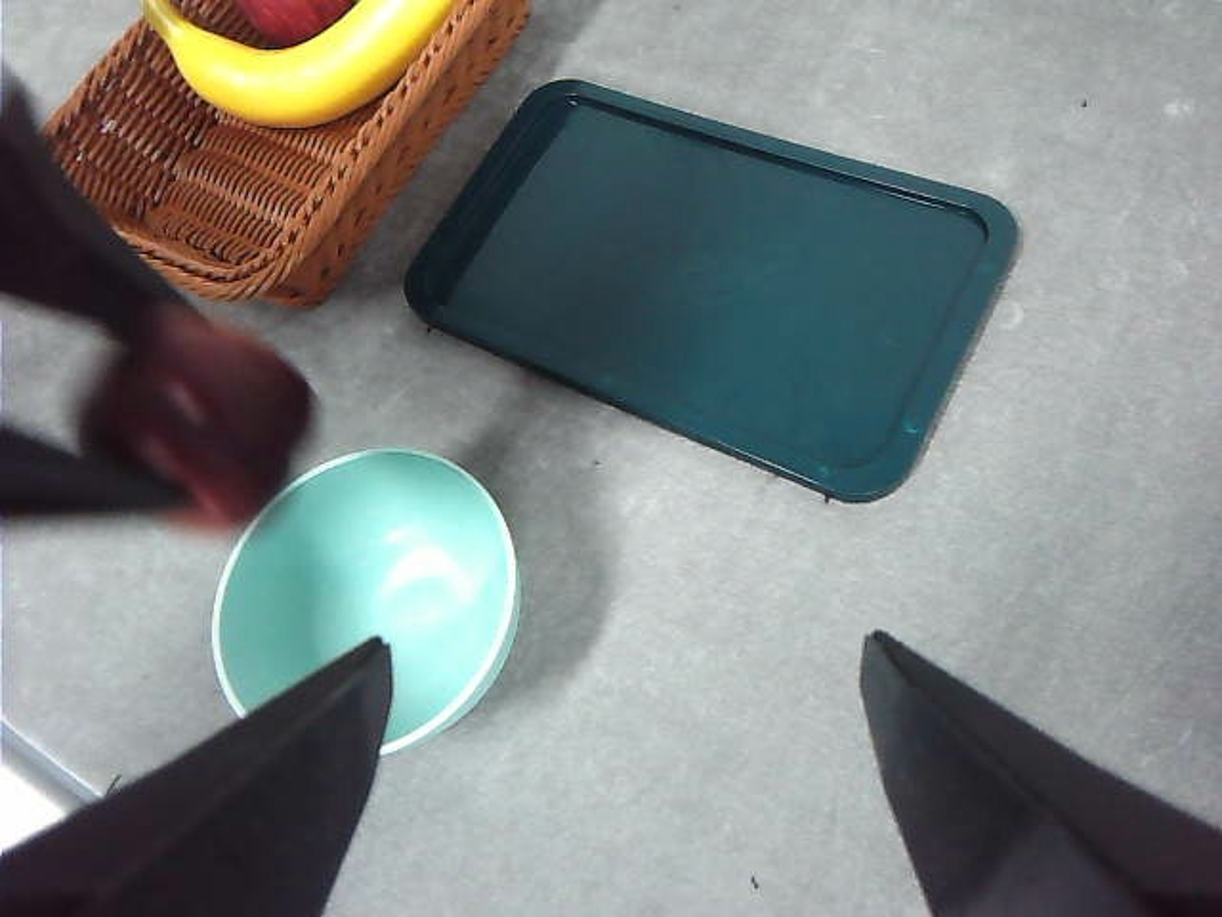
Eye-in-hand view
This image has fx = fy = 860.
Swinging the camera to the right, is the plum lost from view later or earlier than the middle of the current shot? earlier
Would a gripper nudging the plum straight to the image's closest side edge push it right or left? left
